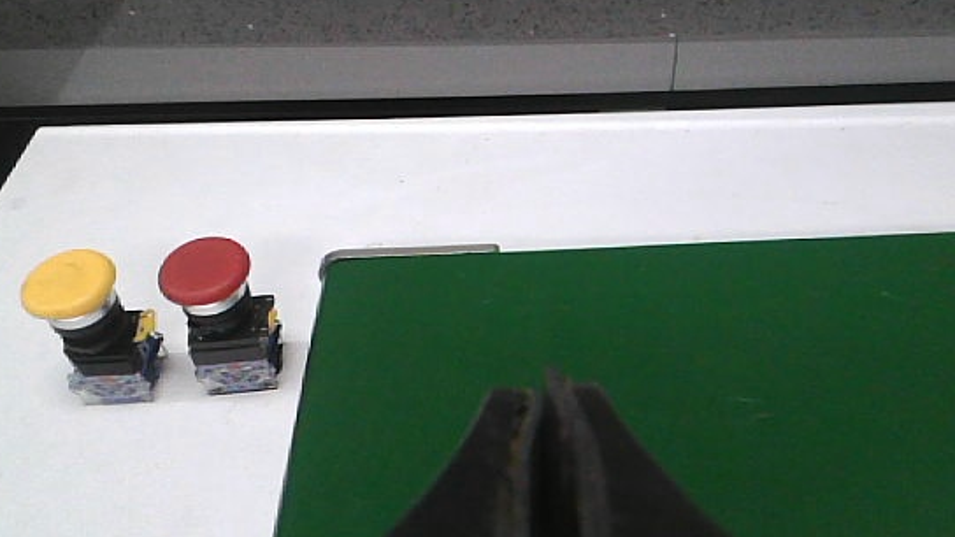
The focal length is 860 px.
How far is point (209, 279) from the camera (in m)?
0.370
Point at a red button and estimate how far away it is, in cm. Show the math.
Location: (206, 271)
Opposite edges: (160, 271), (248, 271)
Size in pixels = 248 − 160 = 88 px
Actual size ≈ 3.7 cm
Distance = focal length × actual size ÷ size in pixels = 860 × 3.7 ÷ 88 = 36.2 cm
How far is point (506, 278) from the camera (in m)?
0.373
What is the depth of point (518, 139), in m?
0.544
